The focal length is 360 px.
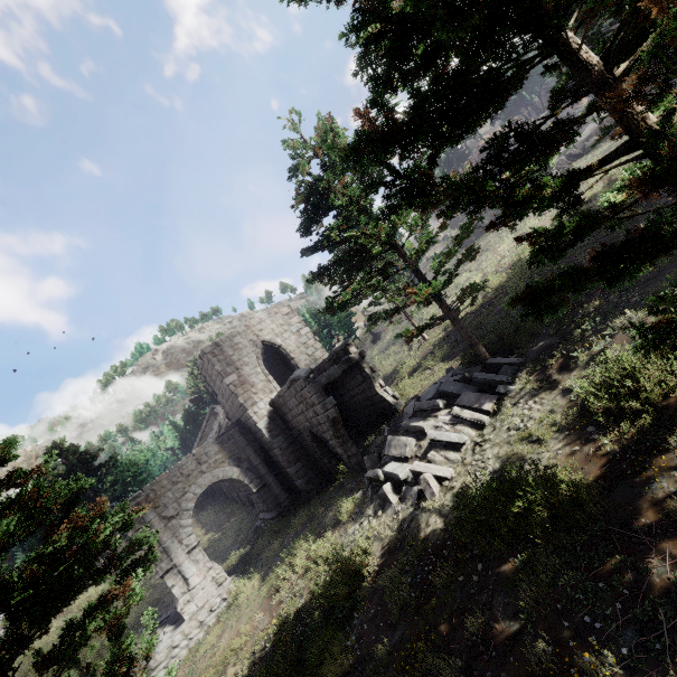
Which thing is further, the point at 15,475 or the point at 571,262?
the point at 571,262

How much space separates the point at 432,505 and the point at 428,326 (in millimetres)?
5882

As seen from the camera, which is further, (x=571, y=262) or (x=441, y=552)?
(x=571, y=262)

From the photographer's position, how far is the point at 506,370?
11.3 m

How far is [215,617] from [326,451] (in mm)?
8700

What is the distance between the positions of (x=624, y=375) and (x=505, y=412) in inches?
133

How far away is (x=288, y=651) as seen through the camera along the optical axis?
9.06m

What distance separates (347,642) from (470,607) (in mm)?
2928

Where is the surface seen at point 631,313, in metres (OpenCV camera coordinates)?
(6.91, -0.58, 8.59)

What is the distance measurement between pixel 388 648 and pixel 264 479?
14970mm

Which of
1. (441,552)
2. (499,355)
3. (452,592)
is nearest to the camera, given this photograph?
(452,592)

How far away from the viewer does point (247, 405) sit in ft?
62.0

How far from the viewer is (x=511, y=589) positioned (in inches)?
212

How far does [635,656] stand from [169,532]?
61.5 ft

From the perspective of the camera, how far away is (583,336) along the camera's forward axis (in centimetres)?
979

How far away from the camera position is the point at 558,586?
4.88 m

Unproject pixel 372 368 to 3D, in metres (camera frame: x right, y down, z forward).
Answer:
(1.56, 1.43, 16.81)

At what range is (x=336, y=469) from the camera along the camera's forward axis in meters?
17.0

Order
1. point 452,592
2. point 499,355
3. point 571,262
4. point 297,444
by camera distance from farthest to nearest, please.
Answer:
point 297,444 → point 571,262 → point 499,355 → point 452,592

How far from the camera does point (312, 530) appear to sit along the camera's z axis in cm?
1462

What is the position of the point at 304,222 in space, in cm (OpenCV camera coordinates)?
(-120, -413, 1275)

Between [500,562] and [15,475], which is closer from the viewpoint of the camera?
[500,562]

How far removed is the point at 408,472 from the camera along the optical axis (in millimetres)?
10658
